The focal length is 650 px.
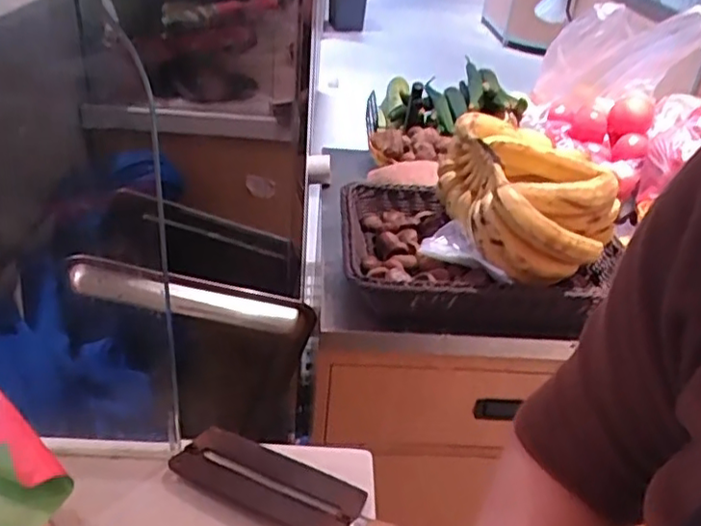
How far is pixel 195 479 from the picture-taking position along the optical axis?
0.59m

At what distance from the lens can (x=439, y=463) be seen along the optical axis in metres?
1.00

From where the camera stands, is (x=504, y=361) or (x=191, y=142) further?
(x=191, y=142)

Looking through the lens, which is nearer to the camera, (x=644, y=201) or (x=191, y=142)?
(x=644, y=201)

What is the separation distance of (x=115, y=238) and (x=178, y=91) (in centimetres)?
42.6

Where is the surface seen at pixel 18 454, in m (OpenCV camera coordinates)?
(-0.185, 0.107, 0.361)

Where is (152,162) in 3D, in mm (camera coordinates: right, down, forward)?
(-383, -195, 1251)

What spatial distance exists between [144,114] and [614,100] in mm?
944

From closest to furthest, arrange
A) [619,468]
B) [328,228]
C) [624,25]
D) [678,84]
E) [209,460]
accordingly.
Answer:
1. [619,468]
2. [209,460]
3. [328,228]
4. [624,25]
5. [678,84]

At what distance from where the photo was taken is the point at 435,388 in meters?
0.91

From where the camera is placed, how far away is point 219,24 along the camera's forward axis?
5.001 feet

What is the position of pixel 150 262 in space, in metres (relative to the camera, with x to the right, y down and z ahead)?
(-0.366, -0.001, 1.182)

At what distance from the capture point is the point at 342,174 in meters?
1.19

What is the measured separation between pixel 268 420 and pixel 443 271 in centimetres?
58.3

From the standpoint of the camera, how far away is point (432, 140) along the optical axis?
3.980 feet

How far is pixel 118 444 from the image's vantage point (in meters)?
0.62

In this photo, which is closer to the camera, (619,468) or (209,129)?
(619,468)

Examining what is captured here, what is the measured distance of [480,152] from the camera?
878 mm

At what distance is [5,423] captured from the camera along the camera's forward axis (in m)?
0.38

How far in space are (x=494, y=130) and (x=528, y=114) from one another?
0.36 m

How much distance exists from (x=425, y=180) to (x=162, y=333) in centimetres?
48.1

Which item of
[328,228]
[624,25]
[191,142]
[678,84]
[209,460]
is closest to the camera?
[209,460]

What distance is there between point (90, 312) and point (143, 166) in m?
0.44
